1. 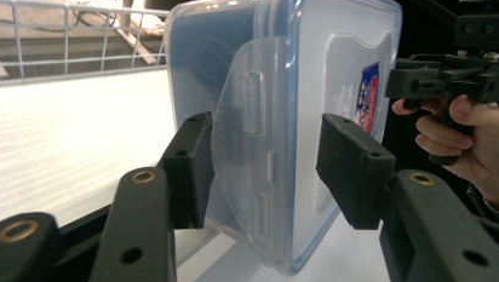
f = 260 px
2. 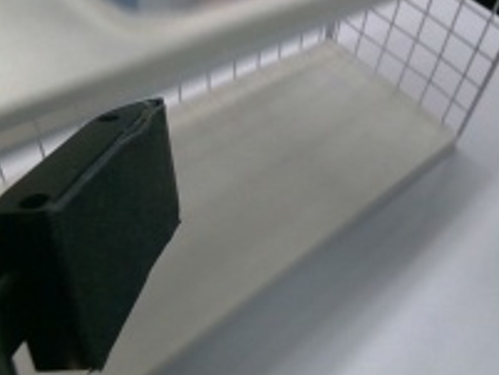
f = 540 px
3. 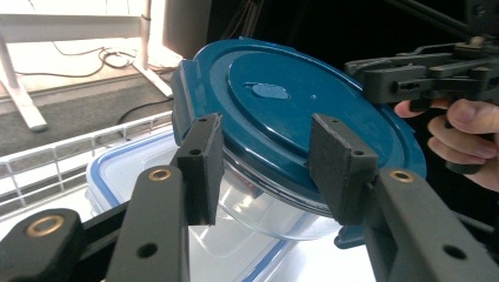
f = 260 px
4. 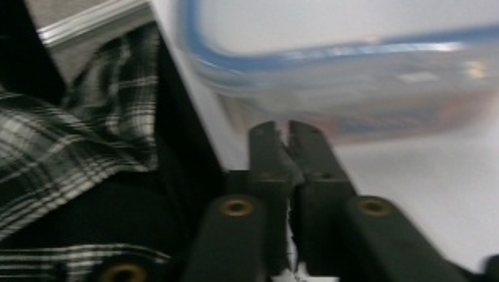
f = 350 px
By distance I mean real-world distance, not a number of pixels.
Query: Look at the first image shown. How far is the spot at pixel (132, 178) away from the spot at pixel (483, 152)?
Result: 317 mm
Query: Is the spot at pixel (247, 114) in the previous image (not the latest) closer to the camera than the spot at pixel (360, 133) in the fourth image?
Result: yep
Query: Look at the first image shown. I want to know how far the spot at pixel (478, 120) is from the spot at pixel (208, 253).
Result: 319 mm
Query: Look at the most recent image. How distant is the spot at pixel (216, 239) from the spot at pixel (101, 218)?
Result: 167 mm
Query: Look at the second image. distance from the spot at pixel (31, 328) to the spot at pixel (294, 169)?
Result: 303 mm
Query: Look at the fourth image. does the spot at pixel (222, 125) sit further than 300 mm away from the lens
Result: nope
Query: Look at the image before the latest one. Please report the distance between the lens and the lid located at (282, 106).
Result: 147 mm
